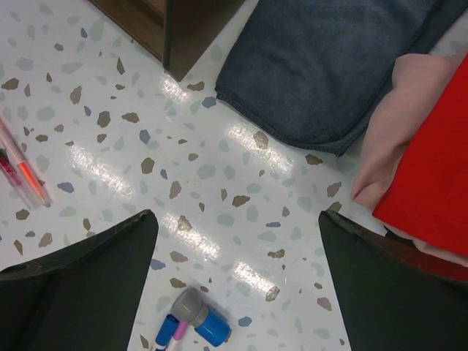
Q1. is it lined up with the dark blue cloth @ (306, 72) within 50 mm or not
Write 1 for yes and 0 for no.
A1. 0

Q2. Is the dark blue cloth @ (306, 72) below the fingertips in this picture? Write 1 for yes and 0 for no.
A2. 0

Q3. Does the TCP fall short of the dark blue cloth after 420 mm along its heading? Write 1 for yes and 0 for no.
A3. 0

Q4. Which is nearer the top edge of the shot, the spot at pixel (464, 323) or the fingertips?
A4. the fingertips

